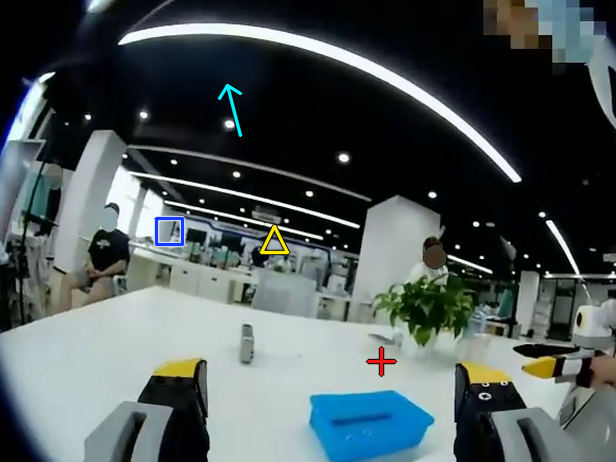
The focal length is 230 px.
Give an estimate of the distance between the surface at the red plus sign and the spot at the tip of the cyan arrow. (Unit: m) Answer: 2.82 m
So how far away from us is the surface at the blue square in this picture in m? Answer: 5.33 m
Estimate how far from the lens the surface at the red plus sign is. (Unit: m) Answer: 0.60 m
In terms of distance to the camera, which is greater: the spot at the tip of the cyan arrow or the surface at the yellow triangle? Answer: The surface at the yellow triangle
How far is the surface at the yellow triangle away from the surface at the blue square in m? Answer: 3.05 m
